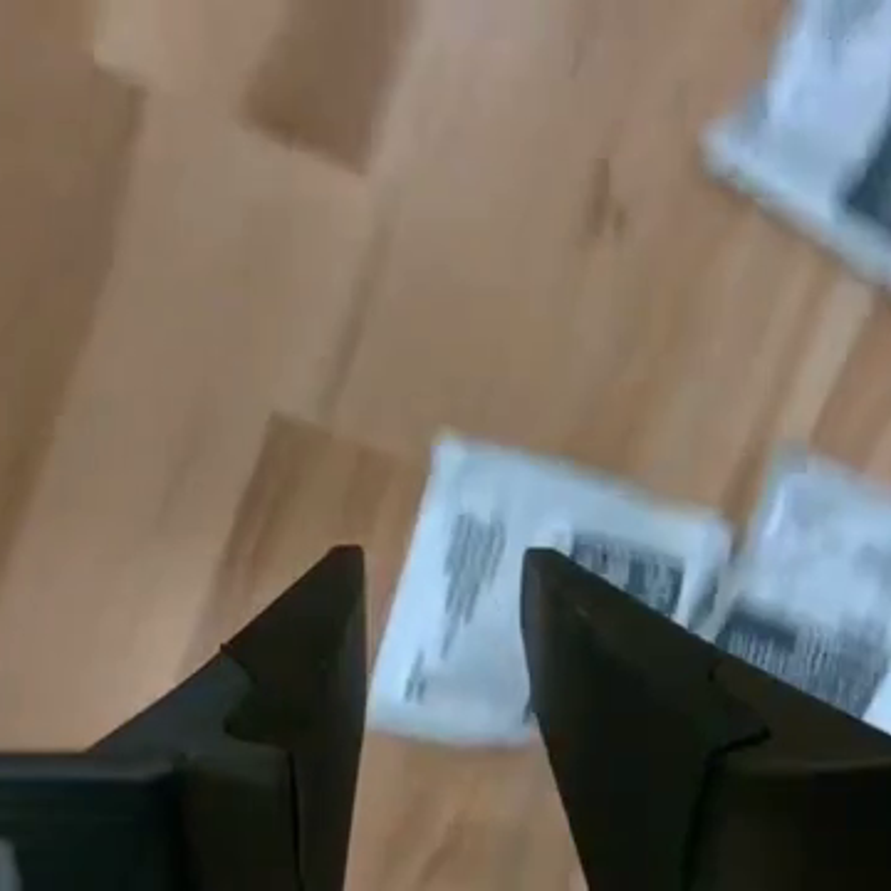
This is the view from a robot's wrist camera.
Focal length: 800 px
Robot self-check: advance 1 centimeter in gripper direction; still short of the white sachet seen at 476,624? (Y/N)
Y

